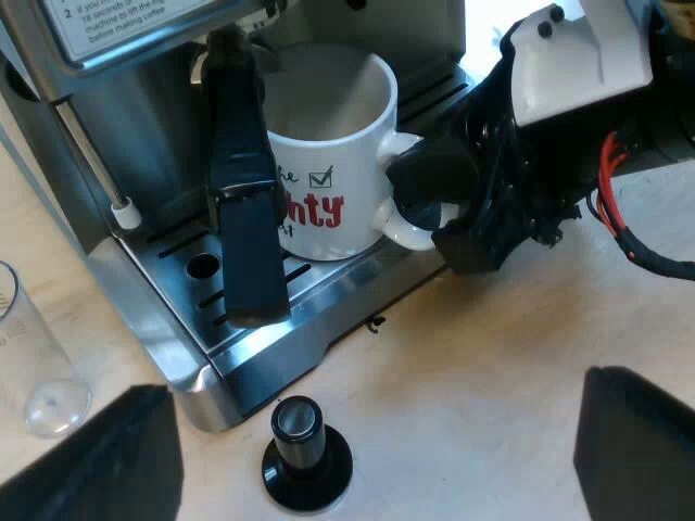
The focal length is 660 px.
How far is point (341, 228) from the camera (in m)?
0.36
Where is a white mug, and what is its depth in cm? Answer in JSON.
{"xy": [331, 100], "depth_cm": 35.9}
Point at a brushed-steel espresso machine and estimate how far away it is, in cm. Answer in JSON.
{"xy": [110, 130], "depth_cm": 35.0}
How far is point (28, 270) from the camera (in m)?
0.46
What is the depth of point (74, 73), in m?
0.21
